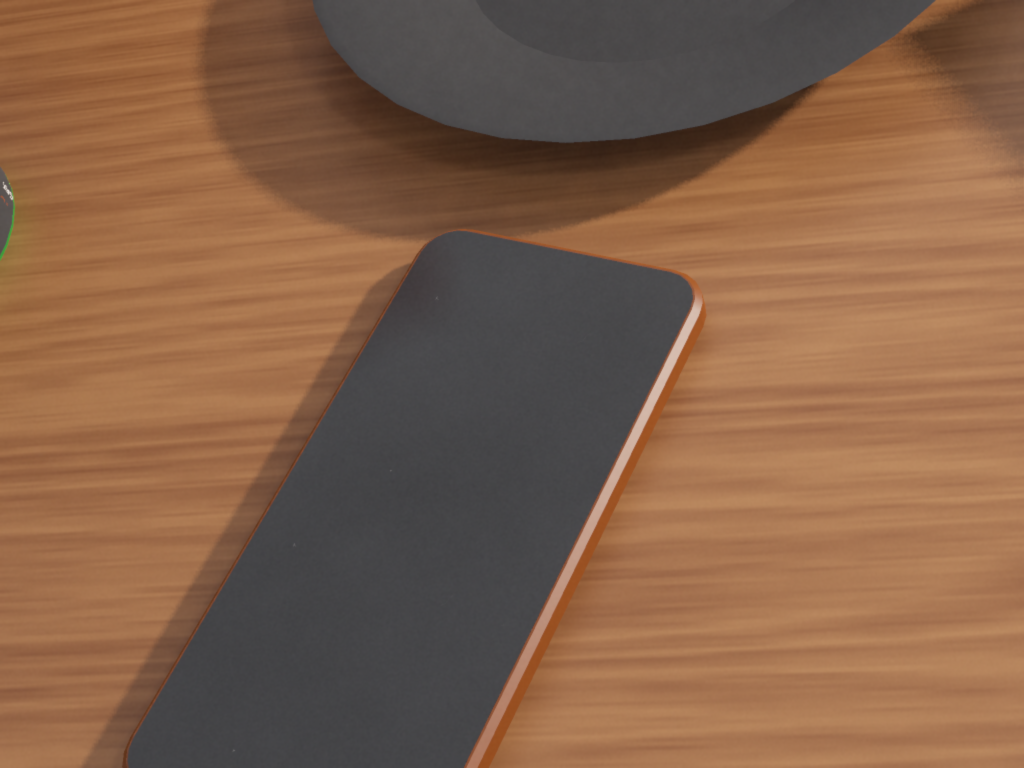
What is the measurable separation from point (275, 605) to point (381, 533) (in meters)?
0.028

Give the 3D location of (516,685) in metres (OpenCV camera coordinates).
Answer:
(0.001, 0.062, 0.374)

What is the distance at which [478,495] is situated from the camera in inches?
15.85

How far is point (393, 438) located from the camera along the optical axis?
0.419 meters

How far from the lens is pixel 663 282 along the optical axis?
1.395 feet

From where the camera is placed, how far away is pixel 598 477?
397mm

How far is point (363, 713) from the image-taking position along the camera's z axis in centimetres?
37.7

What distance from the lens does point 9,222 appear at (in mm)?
502

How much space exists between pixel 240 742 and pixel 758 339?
0.485 feet

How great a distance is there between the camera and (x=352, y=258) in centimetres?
46.8

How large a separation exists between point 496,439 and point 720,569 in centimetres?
6.1

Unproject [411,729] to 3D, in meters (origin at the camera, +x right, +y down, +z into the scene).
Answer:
(-0.021, 0.071, 0.372)

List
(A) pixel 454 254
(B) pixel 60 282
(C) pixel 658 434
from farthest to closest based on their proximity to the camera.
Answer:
(B) pixel 60 282, (A) pixel 454 254, (C) pixel 658 434

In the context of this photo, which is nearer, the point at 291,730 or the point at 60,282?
the point at 291,730

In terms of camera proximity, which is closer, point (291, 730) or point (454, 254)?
point (291, 730)

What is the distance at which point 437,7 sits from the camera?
50.5cm

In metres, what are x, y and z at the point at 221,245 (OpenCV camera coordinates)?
(-0.078, -0.037, 0.483)

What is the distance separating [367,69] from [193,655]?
0.169 metres

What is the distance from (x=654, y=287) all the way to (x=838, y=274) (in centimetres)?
4.3

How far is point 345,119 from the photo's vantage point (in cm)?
50.0

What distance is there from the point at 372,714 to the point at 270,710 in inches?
0.92

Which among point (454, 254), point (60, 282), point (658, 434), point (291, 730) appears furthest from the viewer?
point (60, 282)
